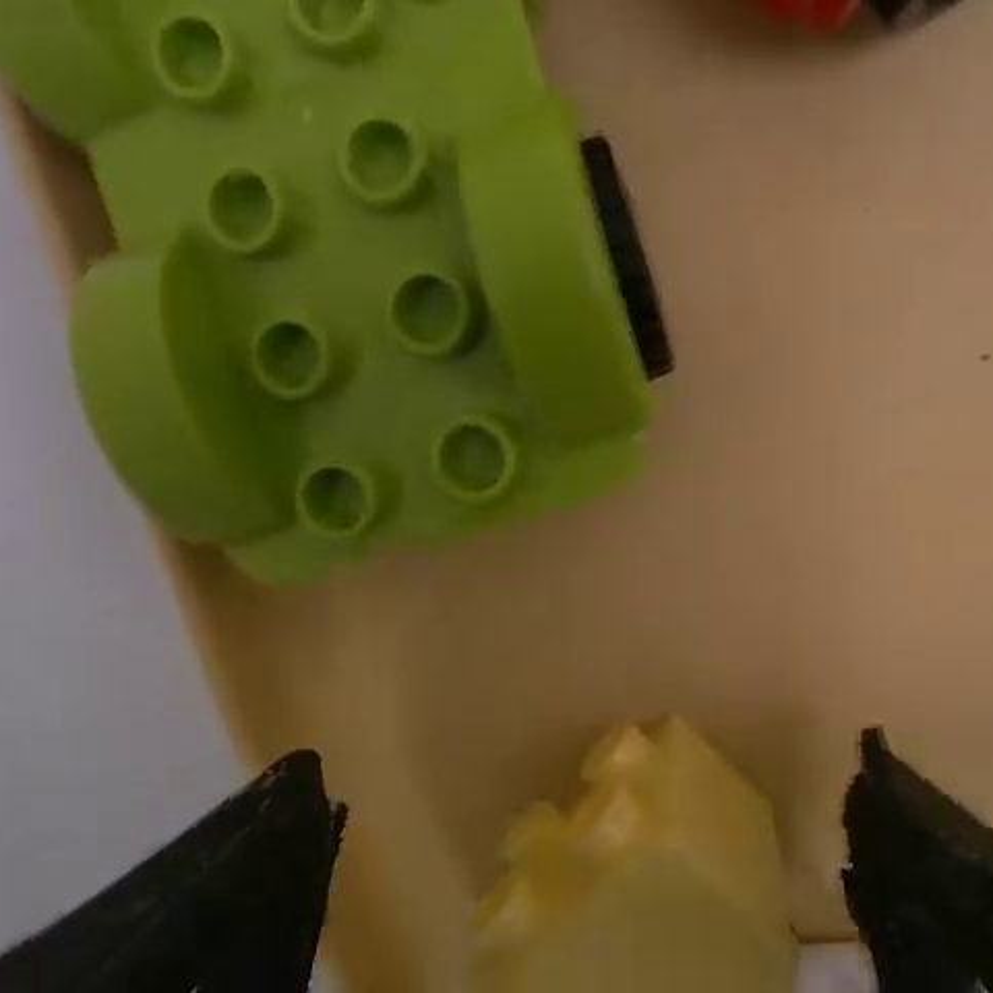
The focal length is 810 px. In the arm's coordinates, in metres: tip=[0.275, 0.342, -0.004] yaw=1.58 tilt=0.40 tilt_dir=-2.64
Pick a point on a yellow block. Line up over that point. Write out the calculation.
Yellow block: at (663, 880)
Going straight down, the gripper lands at: (594, 767)
Offset right in the picture ≈ 0.010 m
Offset up in the picture ≈ -0.008 m
Picture right, in the arm's axes = (cos(yaw), sin(yaw)) = (cos(1.58), sin(1.58)) = (-0.009, 1.000)
Picture up, in the arm's axes = (-sin(yaw), cos(yaw)) = (-1.000, -0.009)
Move = offset right × picture right + offset up × picture up = 0.010 × (-0.009, 1.000) + (-0.008) × (-1.000, -0.009) = (0.008, 0.010) m
Goal = tip + move = (0.275, 0.342) + (0.008, 0.010) = (0.283, 0.352) m
Distance to move = √(0.008² + 0.010²) = 0.013 m
Lined up already (within 0.02 m)? 0.013 < 0.02, so yes
